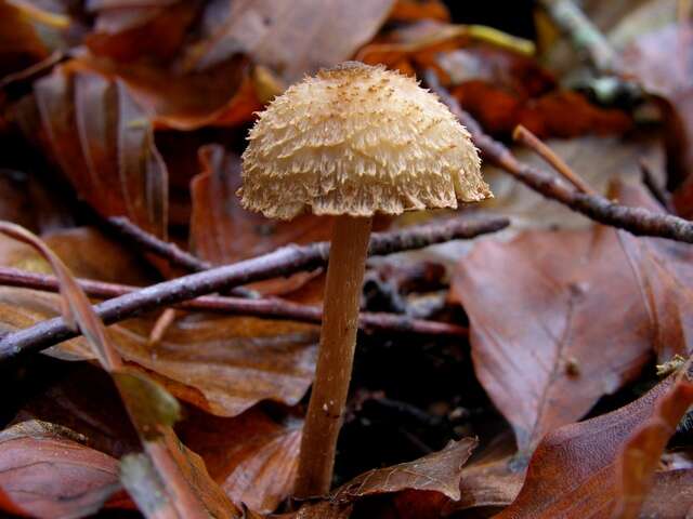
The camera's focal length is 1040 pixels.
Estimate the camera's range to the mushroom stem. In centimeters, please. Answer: Around 17.3cm.
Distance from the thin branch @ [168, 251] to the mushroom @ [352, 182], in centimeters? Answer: Around 7.6cm.
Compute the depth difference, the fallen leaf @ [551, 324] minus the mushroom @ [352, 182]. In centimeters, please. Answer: Around 6.5cm.
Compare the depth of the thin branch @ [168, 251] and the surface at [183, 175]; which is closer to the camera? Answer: The thin branch @ [168, 251].
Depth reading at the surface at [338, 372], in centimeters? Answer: Around 17.4cm.
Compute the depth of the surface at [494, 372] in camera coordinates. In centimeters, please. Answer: Around 20.2cm.
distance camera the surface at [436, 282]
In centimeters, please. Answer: Around 24.7cm.
